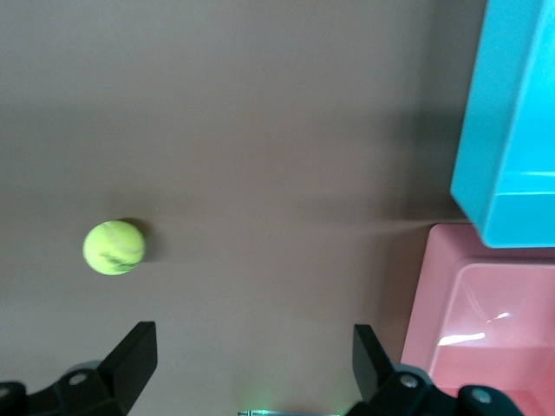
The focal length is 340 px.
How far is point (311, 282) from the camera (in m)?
0.468
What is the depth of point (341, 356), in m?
0.526
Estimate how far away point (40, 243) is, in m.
0.457
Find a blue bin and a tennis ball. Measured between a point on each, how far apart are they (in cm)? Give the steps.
Blue bin: at (523, 159), depth ≈ 38.5 cm
Tennis ball: at (114, 244), depth ≈ 39.5 cm
Difference across the image ≈ 48.7 cm
Depth difference = 39.5 - 38.5 = 1.0 cm
Total distance = sqrt(difference across the image^2 + depth difference^2) = sqrt(48.7^2 + 1.0^2) = 48.7 cm
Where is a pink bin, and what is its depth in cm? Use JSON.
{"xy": [482, 325], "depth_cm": 48.6}
